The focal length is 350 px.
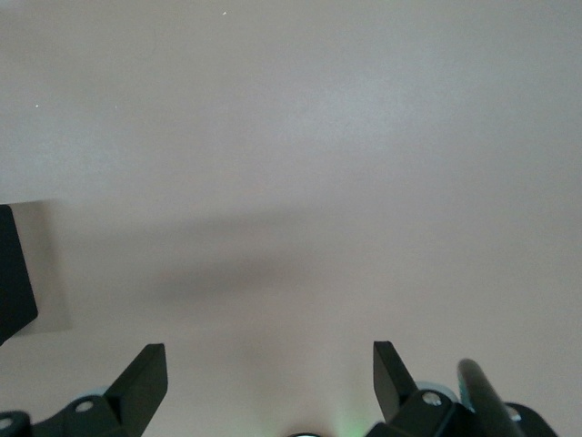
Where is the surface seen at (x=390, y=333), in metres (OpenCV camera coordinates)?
(0.181, 0.212, 0.655)

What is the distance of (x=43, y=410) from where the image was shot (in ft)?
2.362

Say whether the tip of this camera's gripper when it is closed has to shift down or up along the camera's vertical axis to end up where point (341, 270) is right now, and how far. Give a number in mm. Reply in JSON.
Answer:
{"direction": "down", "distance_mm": 32}

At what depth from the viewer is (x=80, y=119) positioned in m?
0.608

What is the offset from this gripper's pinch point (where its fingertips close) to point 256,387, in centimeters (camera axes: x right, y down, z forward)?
(-6.1, 26.9, 52.5)

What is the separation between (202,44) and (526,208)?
2.015 ft

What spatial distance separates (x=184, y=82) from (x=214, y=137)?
103mm

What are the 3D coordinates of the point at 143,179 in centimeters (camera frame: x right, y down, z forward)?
(-26.6, -7.1, 62.2)

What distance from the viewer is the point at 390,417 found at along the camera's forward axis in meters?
0.089

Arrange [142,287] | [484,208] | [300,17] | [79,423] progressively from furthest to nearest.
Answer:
[142,287]
[484,208]
[300,17]
[79,423]

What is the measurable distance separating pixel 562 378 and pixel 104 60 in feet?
3.291

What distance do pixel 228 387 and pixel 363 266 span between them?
1.178 ft

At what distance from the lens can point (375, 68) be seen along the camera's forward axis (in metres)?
0.572

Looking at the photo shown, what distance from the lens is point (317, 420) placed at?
696 millimetres

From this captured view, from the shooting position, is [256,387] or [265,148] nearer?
[265,148]

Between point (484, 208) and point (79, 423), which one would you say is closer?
point (79, 423)

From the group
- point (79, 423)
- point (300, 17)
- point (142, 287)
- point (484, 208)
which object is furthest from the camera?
point (142, 287)

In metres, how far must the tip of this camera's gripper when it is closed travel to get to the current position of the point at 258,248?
0.476

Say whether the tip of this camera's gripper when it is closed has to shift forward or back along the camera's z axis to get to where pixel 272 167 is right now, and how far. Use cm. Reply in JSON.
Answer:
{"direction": "forward", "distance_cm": 44.5}

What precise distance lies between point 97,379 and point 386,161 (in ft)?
2.304

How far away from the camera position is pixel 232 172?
61.3 centimetres

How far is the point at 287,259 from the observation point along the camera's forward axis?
63.8 cm

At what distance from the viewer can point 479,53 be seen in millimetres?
560

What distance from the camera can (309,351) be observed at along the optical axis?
2.197 feet

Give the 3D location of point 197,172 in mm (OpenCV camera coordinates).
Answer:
(-167, -83, 616)

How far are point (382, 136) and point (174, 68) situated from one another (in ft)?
1.203

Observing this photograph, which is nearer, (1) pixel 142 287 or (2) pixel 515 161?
(2) pixel 515 161
